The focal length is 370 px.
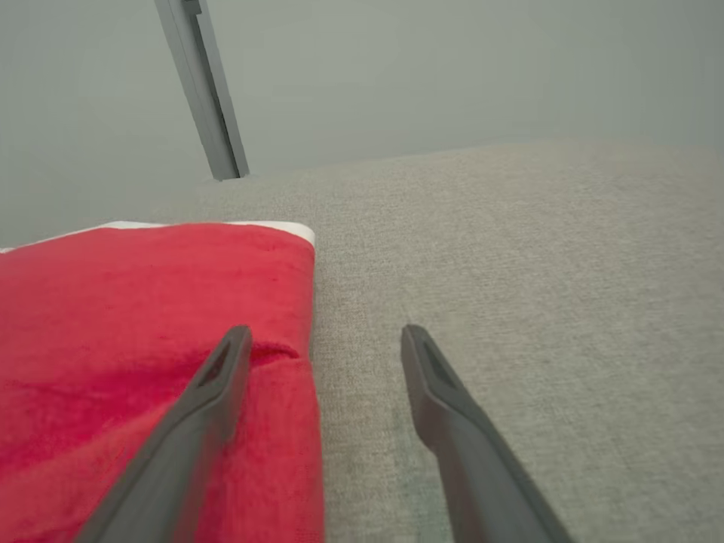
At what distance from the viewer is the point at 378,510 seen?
0.306 feet

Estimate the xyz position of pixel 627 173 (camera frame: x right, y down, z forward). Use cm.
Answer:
(16.2, -6.0, 24.9)

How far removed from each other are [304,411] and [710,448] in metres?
0.112

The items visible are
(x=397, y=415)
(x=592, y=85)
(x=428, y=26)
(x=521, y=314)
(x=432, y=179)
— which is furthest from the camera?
(x=592, y=85)

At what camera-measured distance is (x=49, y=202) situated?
0.601m

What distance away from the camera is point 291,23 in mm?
509

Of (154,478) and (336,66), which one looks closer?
(154,478)

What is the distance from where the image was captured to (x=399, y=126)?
1.998 ft

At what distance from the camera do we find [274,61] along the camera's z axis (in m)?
0.532

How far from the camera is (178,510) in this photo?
5.4 centimetres

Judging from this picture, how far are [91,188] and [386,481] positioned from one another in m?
0.714

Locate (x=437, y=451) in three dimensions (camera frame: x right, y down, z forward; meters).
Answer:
(0.016, 0.038, 0.078)

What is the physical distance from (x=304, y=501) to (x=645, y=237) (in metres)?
0.191

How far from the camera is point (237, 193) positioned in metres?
0.268

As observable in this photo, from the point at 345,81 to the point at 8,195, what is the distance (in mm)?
602

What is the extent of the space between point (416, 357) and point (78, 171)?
71.3 centimetres

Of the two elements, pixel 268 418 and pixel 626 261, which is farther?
pixel 626 261

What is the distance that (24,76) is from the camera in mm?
489

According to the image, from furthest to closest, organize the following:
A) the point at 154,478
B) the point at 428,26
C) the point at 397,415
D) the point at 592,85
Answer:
1. the point at 592,85
2. the point at 428,26
3. the point at 397,415
4. the point at 154,478

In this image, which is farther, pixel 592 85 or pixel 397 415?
pixel 592 85

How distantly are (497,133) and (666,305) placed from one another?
546 mm

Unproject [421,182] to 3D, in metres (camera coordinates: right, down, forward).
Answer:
(0.039, -0.060, 0.262)

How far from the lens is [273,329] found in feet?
0.366
